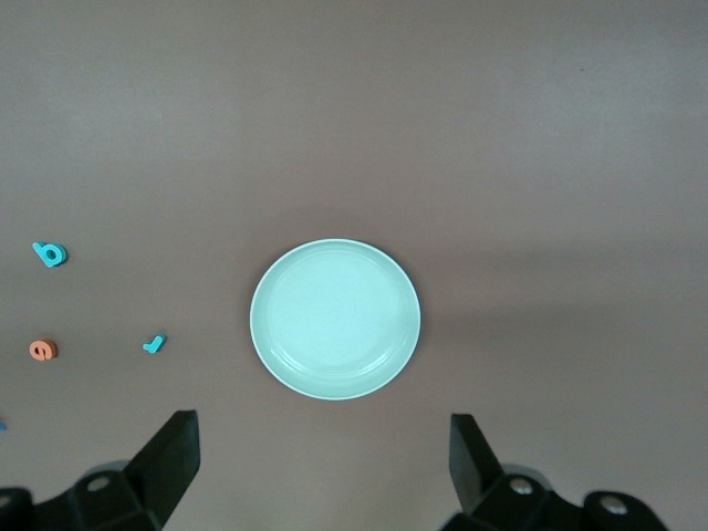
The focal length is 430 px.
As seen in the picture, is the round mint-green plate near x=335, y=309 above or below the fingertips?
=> Above.
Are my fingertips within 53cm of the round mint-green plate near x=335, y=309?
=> Yes.
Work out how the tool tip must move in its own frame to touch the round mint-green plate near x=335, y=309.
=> Left by 1.1cm, then down by 3.1cm, then forward by 35.0cm.
